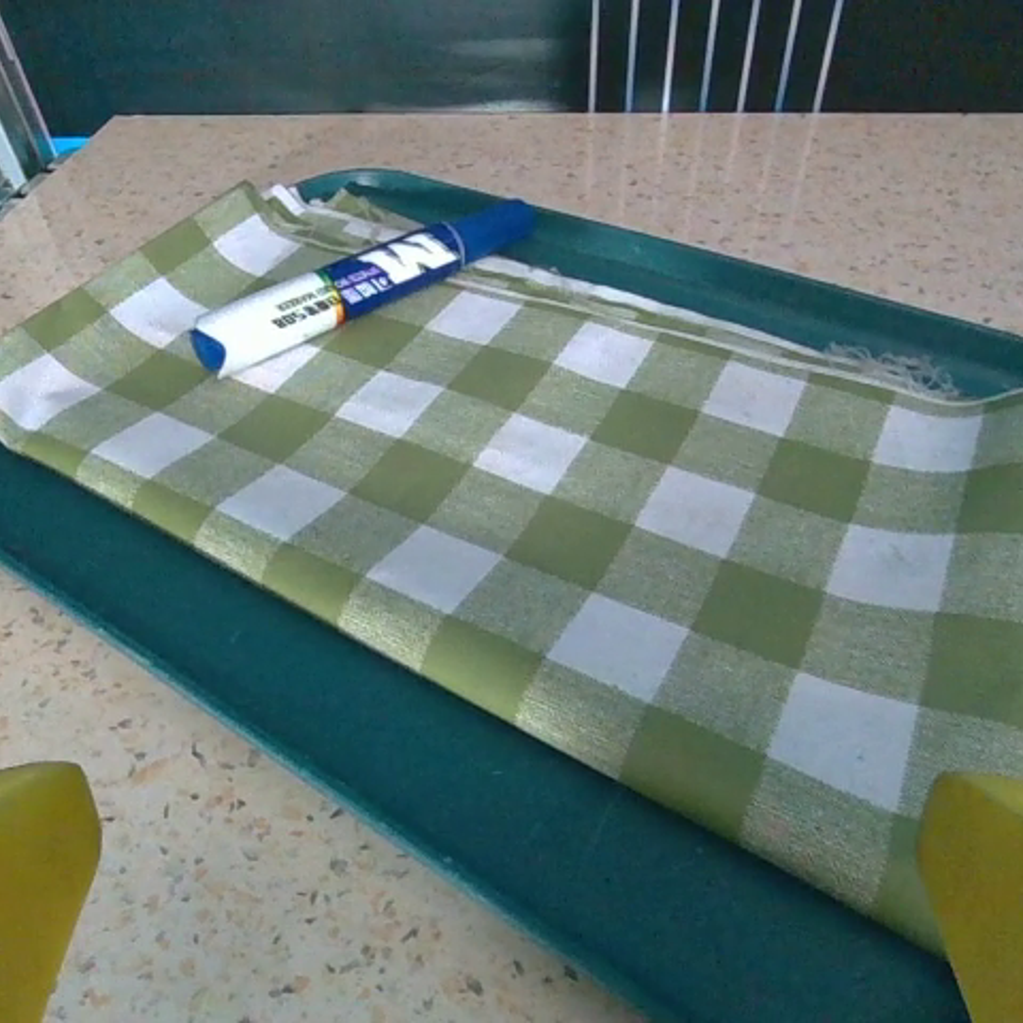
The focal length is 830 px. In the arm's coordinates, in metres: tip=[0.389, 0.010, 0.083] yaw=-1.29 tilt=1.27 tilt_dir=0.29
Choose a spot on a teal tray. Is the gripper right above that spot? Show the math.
Teal tray: pixel (450, 800)
Going straight down, the gripper lands at: (510, 1004)
Error right in the image: about -0.012 m
Error up in the image: about 0.035 m
Image right, in the arm's axes = (cos(yaw), sin(yaw)) = (cos(-1.29), sin(-1.29)) = (0.277, -0.961)
Image up, in the arm's axes = (-sin(yaw), cos(yaw)) = (0.961, 0.277)
Move = error right * image right + error up * image up = -0.012 * (0.277, -0.961) + 0.035 * (0.961, 0.277) = (0.030, 0.021) m
Goal = tip + move = (0.389, 0.010) + (0.030, 0.021) = (0.419, 0.031) m
Length of the move = sqrt(0.030^2 + 0.021^2) = 0.037 m
Lined up (within 0.02 m)? 0.037 >= 0.02, so no
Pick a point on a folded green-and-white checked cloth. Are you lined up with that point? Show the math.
Folded green-and-white checked cloth: pixel (619, 491)
Going straight down, the gripper lands at: (510, 1004)
Error right in the image: about 0.029 m
Error up in the image: about 0.118 m
Image right, in the arm's axes = (cos(yaw), sin(yaw)) = (cos(-1.29), sin(-1.29)) = (0.277, -0.961)
Image up, in the arm's axes = (-sin(yaw), cos(yaw)) = (0.961, 0.277)
Move = error right * image right + error up * image up = 0.029 * (0.277, -0.961) + 0.118 * (0.961, 0.277) = (0.121, 0.005) m
Goal = tip + move = (0.389, 0.010) + (0.121, 0.005) = (0.510, 0.015) m
Length of the move = sqrt(0.121^2 + 0.005^2) = 0.121 m
Lined up (within 0.02 m)? 0.121 >= 0.02, so no
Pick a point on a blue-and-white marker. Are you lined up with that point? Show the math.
Blue-and-white marker: pixel (359, 284)
Going straight down, the gripper lands at: (510, 1004)
Error right in the image: about -0.050 m
Error up in the image: about 0.203 m
Image right, in the arm's axes = (cos(yaw), sin(yaw)) = (cos(-1.29), sin(-1.29)) = (0.277, -0.961)
Image up, in the arm's axes = (-sin(yaw), cos(yaw)) = (0.961, 0.277)
Move = error right * image right + error up * image up = -0.050 * (0.277, -0.961) + 0.203 * (0.961, 0.277) = (0.181, 0.104) m
Goal = tip + move = (0.389, 0.010) + (0.181, 0.104) = (0.570, 0.114) m
Length of the move = sqrt(0.181^2 + 0.104^2) = 0.209 m
Lined up (within 0.02 m)? 0.209 >= 0.02, so no
